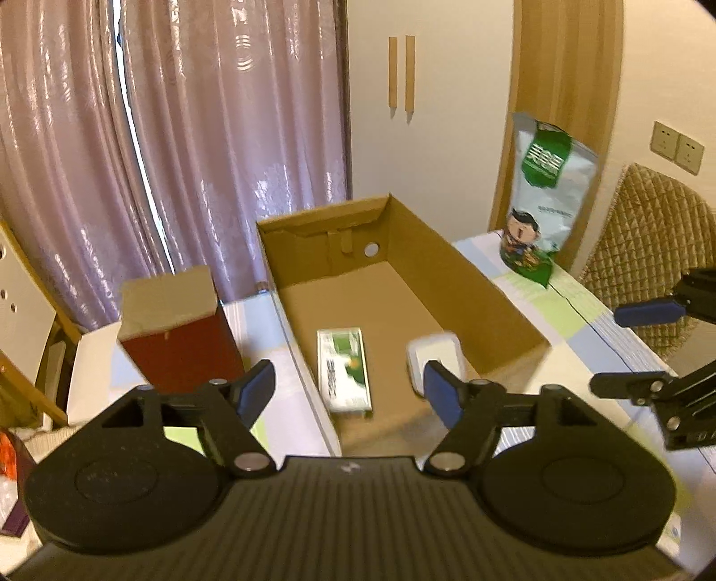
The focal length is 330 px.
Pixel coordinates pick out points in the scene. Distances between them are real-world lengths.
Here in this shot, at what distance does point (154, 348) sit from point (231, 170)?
3.554 ft

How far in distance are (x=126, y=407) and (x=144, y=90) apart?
1204mm

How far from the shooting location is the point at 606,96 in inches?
22.68

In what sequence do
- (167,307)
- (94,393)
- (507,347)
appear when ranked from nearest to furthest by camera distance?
(167,307) < (507,347) < (94,393)

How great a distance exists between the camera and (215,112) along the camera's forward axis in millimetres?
1020

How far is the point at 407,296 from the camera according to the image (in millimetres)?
502

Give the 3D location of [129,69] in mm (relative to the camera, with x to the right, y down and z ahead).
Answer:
(-731, -711, 742)

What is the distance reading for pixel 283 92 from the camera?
41.11 inches

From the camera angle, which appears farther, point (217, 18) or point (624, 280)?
point (217, 18)

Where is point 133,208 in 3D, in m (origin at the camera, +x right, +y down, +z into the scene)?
(-0.817, -0.287, 1.041)

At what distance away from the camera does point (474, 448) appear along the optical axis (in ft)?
0.208

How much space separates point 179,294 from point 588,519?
327mm

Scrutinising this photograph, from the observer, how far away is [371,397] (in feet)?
1.213

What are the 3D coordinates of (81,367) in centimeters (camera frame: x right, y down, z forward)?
(-83.6, 25.5, 76.1)

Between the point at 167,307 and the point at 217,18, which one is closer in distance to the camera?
the point at 167,307

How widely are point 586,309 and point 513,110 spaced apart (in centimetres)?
38.3

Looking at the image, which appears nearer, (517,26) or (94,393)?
(517,26)

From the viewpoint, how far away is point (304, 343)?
0.437m

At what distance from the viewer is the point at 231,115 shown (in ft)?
3.449

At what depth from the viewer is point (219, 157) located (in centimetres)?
112.6

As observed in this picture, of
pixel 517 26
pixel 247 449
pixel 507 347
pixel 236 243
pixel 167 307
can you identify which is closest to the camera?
pixel 247 449

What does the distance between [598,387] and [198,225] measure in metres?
1.355
